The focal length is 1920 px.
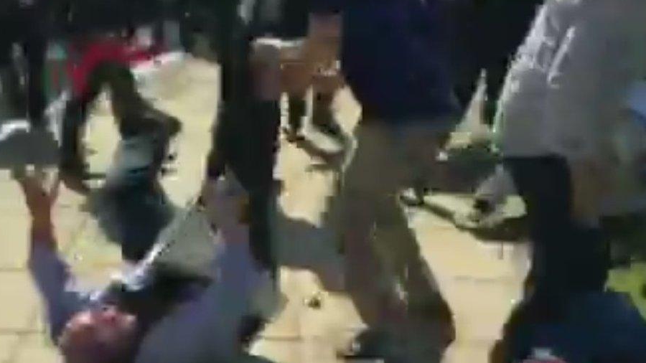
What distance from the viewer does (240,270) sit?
20.9 ft

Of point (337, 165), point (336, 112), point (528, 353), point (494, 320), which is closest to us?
point (528, 353)

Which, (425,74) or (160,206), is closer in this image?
(425,74)

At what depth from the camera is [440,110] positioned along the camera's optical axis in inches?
260

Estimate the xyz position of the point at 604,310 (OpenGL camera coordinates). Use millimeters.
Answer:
(868, -399, -5990)

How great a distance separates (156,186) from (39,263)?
2110mm

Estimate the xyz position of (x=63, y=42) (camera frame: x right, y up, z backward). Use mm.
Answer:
(-1768, 948, -13046)

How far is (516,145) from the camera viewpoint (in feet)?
20.8

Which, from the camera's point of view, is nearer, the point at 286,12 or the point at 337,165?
the point at 286,12

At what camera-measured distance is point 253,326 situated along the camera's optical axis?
661 cm

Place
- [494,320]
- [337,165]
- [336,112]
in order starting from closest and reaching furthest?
[494,320], [337,165], [336,112]

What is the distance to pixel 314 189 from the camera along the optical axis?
10537mm

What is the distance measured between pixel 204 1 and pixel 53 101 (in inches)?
204

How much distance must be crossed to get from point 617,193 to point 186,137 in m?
5.95

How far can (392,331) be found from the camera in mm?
6932

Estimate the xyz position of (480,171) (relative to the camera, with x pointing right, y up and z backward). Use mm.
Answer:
(900, 59, -11052)

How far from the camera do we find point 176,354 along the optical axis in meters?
6.31

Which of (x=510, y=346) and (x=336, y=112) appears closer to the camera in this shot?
(x=510, y=346)

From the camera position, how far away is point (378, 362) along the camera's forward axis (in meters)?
6.84

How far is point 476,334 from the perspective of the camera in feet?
24.2

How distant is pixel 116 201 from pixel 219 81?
715 millimetres

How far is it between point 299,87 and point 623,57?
1146mm

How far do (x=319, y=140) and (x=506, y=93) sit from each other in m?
5.83
